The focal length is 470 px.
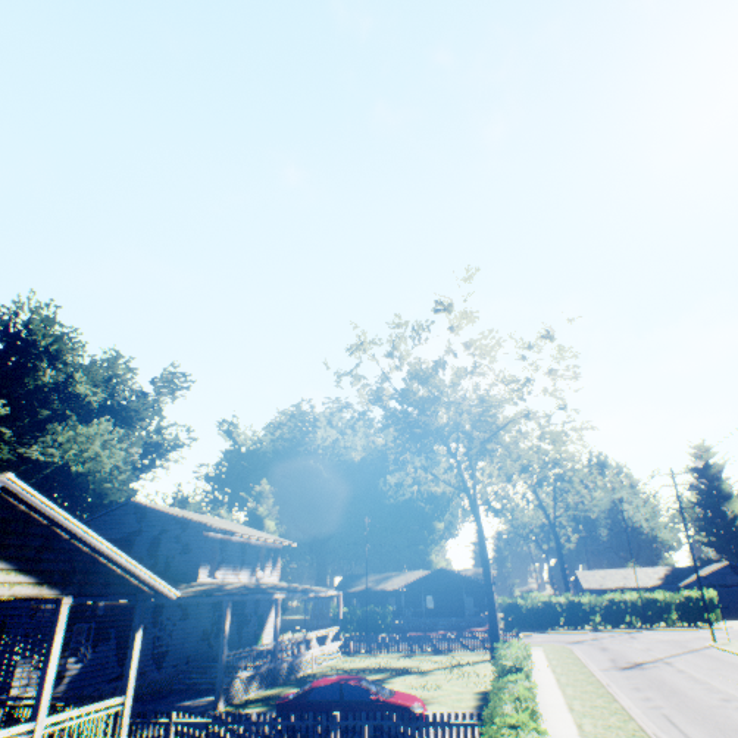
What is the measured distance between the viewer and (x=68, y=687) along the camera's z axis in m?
18.7

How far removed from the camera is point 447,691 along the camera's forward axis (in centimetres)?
1986

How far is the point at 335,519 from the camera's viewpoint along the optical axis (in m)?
74.4

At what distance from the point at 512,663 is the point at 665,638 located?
25.4m

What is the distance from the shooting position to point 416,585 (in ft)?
181

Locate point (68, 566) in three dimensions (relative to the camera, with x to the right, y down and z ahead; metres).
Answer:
(-6.88, 4.64, 11.23)

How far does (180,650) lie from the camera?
973 inches

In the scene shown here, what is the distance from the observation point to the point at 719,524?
65607 millimetres

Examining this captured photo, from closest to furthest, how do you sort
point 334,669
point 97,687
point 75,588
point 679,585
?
1. point 75,588
2. point 97,687
3. point 334,669
4. point 679,585

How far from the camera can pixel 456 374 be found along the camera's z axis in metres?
32.5

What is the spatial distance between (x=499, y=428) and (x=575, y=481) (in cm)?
3055

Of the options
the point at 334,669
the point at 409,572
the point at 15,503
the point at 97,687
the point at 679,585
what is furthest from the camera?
the point at 409,572

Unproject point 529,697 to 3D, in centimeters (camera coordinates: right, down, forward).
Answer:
(379, 772, 1020)

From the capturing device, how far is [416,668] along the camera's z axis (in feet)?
85.8

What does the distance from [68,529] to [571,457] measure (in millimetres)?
55089

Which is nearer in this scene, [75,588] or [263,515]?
[75,588]

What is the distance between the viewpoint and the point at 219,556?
29196mm

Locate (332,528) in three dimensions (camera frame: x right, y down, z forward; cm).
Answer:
(-541, 2581, 7413)

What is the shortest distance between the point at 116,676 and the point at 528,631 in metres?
35.9

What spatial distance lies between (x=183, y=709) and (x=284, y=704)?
8078 millimetres

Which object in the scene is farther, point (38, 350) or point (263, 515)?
point (263, 515)

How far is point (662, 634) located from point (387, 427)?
29144 millimetres
